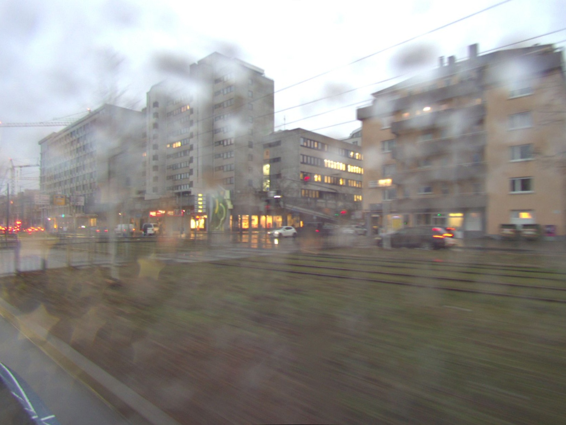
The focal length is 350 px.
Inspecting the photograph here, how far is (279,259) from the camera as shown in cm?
1613

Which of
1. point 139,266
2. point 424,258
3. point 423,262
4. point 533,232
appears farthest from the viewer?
point 533,232

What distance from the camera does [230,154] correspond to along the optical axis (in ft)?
250

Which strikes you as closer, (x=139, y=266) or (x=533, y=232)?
(x=139, y=266)

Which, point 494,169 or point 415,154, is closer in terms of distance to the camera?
point 494,169

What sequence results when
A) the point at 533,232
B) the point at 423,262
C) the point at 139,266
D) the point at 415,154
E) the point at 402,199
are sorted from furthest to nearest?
the point at 402,199
the point at 415,154
the point at 533,232
the point at 423,262
the point at 139,266

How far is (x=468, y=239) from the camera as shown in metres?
33.4

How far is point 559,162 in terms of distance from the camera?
28.0 meters

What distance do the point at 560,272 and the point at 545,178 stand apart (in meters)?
23.6

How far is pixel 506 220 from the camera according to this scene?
30452mm

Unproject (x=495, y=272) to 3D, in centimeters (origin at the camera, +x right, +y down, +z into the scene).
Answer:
(639, 175, 1037)

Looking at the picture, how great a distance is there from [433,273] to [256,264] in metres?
6.75

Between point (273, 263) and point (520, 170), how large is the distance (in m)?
26.6

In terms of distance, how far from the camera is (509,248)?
29264 mm

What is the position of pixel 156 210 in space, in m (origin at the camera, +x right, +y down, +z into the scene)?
(-25.08, -0.41, 71.16)

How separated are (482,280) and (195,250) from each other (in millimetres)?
19026

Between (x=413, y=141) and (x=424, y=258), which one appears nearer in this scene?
(x=424, y=258)

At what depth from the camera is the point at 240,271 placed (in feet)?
38.3

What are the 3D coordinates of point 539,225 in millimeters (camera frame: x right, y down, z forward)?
(21188, 1054, 28245)

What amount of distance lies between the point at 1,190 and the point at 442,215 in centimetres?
3717

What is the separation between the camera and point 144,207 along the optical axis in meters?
74.5

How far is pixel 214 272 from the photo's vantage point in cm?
1186

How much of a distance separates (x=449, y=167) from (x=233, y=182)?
52067 millimetres
